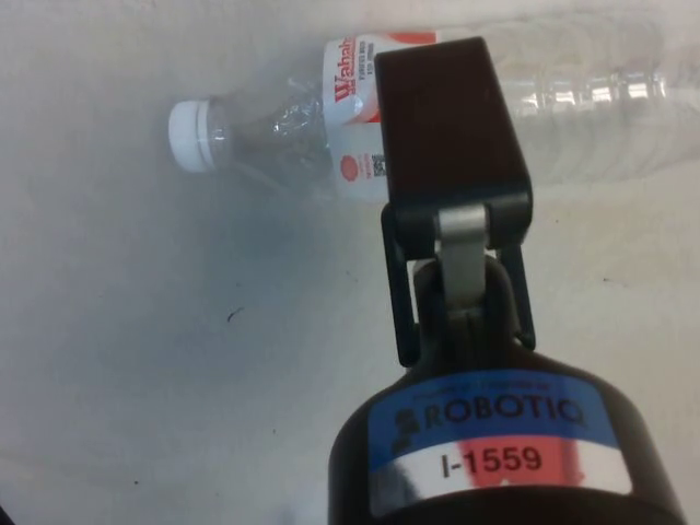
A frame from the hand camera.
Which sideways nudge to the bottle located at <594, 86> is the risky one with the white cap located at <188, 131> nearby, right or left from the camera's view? left
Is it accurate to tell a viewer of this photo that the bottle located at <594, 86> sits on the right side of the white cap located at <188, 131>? yes
